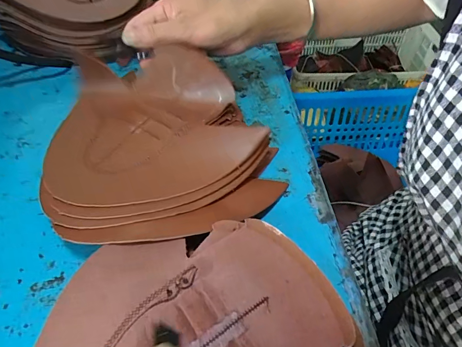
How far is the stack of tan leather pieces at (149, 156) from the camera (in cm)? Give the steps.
Opposite edges: (40, 185), (288, 185)
Actual span ≈ 20.7 cm
Span in pixels = 288 − 40 = 248 px
Focal length ≈ 340 px
Depth = focal length × actual span / span in pixels = 340 × 20.7 / 248 = 28.4 cm
